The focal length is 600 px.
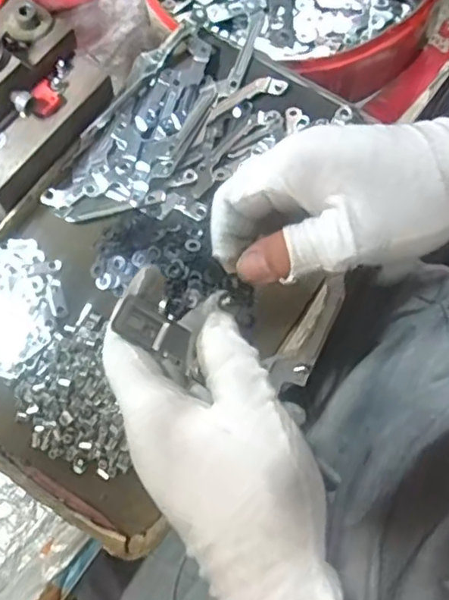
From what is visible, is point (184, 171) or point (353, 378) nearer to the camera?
point (184, 171)

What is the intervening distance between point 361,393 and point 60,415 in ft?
0.902

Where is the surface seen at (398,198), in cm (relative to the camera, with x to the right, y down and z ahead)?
(7.3, -4.3, 25.9)

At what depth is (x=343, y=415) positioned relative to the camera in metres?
0.500

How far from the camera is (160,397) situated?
0.249 m

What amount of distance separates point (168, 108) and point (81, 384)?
0.637ft

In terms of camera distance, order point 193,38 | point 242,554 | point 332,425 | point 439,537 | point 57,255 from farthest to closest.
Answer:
point 332,425, point 193,38, point 57,255, point 439,537, point 242,554

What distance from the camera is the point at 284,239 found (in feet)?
0.903

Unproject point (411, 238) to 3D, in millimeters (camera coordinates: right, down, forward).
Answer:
(80, -27, 265)

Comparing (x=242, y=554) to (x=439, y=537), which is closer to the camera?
(x=242, y=554)

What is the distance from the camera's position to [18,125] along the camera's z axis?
0.364 metres

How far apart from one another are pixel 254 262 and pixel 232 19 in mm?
310

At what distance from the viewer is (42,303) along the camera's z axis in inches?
14.22

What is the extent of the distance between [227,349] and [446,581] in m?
0.166

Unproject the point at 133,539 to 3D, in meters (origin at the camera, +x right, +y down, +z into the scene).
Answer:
(-0.048, 0.125, 0.316)

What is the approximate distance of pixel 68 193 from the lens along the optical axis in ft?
1.260

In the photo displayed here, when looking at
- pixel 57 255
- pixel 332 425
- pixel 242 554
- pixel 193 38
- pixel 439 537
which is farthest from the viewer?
pixel 332 425

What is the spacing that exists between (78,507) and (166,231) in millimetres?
171

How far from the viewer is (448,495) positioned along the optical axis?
1.189 feet

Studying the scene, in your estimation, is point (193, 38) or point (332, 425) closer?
point (193, 38)

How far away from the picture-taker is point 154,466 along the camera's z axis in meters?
0.243

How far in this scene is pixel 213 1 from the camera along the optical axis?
19.43 inches

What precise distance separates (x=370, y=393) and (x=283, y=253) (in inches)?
10.80
